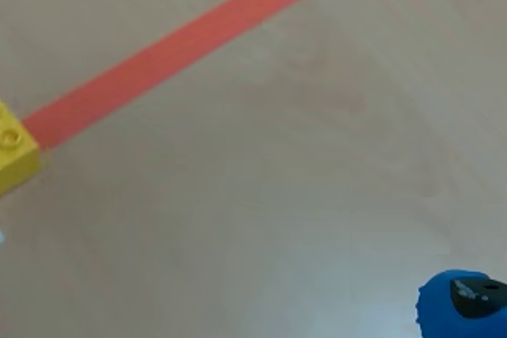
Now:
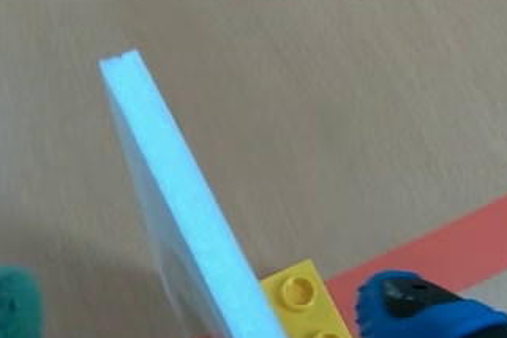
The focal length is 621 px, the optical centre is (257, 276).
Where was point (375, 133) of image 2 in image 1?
[45, 26]
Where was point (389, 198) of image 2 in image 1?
[59, 62]
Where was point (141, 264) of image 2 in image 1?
out of view
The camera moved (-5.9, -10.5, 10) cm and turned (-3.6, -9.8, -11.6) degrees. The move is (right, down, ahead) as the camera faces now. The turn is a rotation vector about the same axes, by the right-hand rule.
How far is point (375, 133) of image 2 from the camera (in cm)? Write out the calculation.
Match in image 1: (45, 26)
Lens distortion: small
Corrected for the turn = (45, 26) rotated by (3.6, 9.8, 11.6) degrees = (210, -38)
Shift in y = -38 - 133 = -171 px
Pixels from centre = -38 - 276 = -314 px
Depth = (focal length * move down - pixels from centre * move ahead) / shift = (621 * (-10.5) - (-314) * 10) / (-171) = (-6520.5 - (-3140)) / (-171) = -3380.5 / (-171) = 19.8 cm
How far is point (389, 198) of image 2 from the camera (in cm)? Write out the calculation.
Match in image 1: (59, 62)
Lens distortion: small
Corrected for the turn = (59, 62) rotated by (3.6, 9.8, 11.6) degrees = (217, 0)
Shift in y = 0 - 198 = -198 px
Pixels from centre = 0 - 276 = -276 px
Depth = (focal length * move down - pixels from centre * move ahead) / shift = (621 * (-10.5) - (-276) * 10) / (-198) = (-6520.5 - (-2760)) / (-198) = -3760.5 / (-198) = 19.0 cm
